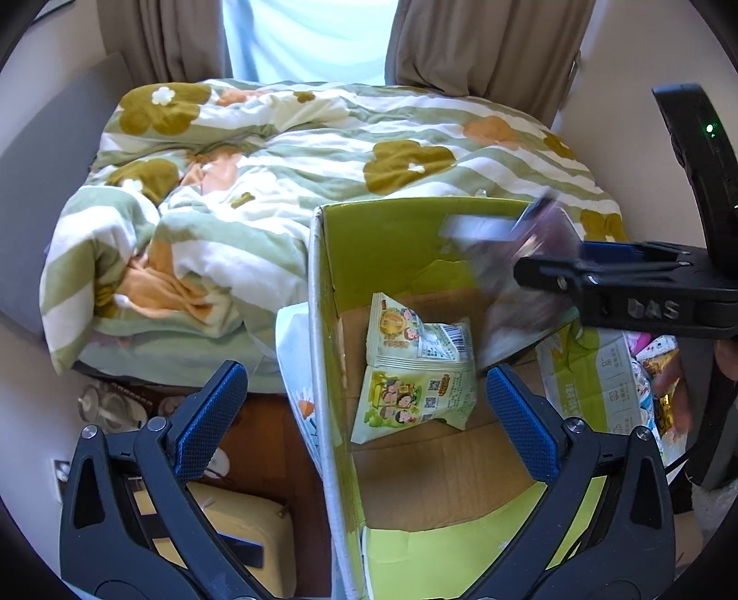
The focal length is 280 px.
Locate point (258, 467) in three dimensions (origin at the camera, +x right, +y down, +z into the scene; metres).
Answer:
(-0.340, 0.578, 0.701)

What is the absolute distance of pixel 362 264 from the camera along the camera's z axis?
0.25m

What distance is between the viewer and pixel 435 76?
927 mm

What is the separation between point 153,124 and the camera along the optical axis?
533 mm

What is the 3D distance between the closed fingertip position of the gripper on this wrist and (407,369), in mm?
84

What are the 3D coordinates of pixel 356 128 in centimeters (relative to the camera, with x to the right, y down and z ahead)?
(-3.5, -47.3, 78.2)

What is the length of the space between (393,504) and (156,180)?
0.80 meters

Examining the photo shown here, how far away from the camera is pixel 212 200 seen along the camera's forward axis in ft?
1.91

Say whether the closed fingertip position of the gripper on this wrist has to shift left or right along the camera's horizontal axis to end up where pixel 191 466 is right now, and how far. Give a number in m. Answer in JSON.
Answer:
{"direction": "left", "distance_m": 0.051}

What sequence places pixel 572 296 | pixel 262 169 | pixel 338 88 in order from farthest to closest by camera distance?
pixel 338 88 → pixel 262 169 → pixel 572 296

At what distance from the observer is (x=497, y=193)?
69.8cm

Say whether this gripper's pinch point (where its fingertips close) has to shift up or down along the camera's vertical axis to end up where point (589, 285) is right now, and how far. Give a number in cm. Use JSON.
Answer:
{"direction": "up", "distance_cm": 3.3}

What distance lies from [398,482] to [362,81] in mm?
1448

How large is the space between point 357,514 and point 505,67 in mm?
1547

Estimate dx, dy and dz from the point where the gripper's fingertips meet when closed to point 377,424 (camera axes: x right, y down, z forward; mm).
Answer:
(7, 73, 65)

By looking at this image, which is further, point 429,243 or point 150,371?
point 150,371

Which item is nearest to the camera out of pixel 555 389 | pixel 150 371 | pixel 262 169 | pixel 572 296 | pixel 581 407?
pixel 572 296

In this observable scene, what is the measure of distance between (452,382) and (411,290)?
120 millimetres

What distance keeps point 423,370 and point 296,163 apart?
0.65m

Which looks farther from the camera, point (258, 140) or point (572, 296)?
point (258, 140)

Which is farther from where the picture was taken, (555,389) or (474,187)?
(474,187)

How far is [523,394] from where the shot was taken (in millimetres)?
83

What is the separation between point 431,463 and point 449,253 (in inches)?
8.26

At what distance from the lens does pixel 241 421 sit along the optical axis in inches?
30.41

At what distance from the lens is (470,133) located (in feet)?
2.69

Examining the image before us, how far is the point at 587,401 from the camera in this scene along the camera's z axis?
204mm

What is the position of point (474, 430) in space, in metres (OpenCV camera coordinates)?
(0.108, 0.149, 0.244)
